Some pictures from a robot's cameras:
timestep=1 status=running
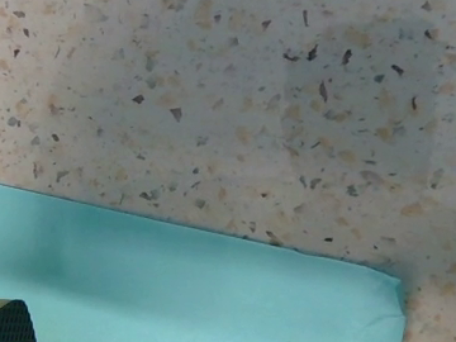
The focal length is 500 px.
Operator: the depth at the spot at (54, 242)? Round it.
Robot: 11 cm.
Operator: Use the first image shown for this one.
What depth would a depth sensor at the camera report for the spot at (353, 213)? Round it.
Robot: 10 cm.
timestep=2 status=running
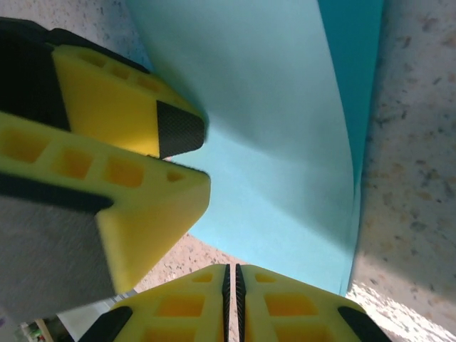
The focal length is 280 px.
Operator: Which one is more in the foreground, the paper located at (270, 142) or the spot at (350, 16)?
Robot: The spot at (350, 16).
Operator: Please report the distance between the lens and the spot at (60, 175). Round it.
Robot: 6 cm.
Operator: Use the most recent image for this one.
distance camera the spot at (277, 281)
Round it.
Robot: 8 cm.
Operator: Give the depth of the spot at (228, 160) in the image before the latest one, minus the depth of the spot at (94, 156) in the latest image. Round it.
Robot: 3 cm.
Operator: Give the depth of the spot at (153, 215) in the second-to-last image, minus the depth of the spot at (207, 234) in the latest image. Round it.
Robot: -5 cm.
